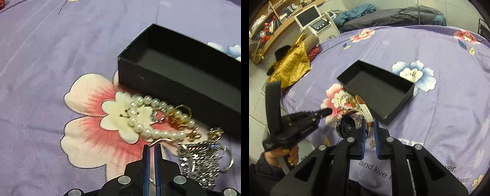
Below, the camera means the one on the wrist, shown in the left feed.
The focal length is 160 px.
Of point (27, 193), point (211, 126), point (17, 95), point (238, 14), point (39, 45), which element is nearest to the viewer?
point (27, 193)

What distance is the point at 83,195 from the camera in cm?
7.1

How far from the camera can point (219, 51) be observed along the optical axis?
0.592 ft

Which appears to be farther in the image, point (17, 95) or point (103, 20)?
point (103, 20)

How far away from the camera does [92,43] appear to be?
243 mm

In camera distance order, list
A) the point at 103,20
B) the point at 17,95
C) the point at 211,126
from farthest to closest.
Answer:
the point at 103,20, the point at 17,95, the point at 211,126

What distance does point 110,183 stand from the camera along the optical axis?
7.7 cm

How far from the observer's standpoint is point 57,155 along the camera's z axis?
0.491ft

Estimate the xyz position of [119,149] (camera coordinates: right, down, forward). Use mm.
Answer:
(-2, 50, 154)

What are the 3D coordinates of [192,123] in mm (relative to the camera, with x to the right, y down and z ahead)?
(79, 28, 163)

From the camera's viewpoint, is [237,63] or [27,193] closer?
[27,193]

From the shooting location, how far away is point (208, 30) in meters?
0.280

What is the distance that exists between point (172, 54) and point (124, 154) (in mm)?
163

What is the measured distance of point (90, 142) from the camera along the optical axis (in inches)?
6.20

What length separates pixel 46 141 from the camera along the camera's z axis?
0.157 m

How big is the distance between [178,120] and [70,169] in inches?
4.88

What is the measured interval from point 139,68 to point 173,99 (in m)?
0.050

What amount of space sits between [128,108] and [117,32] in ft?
0.493

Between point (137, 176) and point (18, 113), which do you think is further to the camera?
point (18, 113)

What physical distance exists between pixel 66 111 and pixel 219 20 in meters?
0.375

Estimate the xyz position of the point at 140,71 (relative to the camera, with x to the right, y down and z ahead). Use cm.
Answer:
(2.1, -2.8, 16.8)

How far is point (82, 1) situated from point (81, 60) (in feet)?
0.701

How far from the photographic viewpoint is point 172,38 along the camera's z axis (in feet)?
0.694
